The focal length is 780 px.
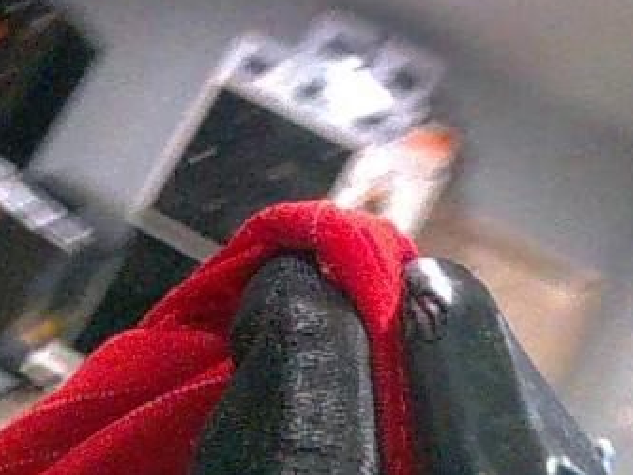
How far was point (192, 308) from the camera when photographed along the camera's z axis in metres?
0.108

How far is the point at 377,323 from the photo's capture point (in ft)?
0.243

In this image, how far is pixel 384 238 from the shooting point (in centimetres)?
8.6

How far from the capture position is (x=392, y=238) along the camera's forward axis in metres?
0.088

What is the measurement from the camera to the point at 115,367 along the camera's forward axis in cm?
11.0

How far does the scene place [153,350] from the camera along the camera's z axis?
0.108 meters

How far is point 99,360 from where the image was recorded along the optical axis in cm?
11.4

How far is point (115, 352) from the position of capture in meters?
0.113

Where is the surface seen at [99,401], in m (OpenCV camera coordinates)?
(-0.030, 0.023, 0.108)

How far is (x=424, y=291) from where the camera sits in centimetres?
7.6
